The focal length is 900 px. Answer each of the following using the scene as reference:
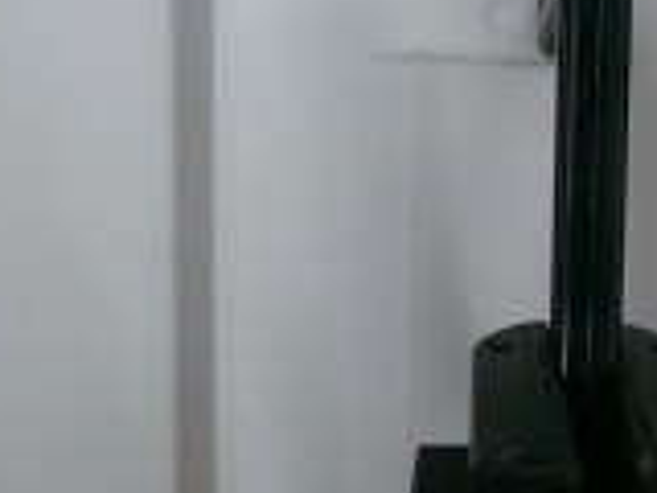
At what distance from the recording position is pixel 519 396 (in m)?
0.088

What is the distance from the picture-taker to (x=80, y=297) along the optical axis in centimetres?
17.2

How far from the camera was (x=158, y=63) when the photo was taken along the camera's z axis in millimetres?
166

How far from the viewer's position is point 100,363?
0.173 metres

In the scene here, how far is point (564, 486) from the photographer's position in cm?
7.2

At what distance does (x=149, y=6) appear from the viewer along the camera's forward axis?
0.163m

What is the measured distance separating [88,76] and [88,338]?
4.7cm

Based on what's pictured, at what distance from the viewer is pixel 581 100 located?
0.287 feet

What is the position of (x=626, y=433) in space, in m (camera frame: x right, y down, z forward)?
(0.028, 0.018, 0.081)

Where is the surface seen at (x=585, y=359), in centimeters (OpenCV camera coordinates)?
(2.7, 1.2, 9.0)

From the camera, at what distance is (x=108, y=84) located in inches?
6.52

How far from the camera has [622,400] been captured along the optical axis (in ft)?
0.282

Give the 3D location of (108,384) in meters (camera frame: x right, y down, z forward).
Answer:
(-0.040, 0.026, 0.173)
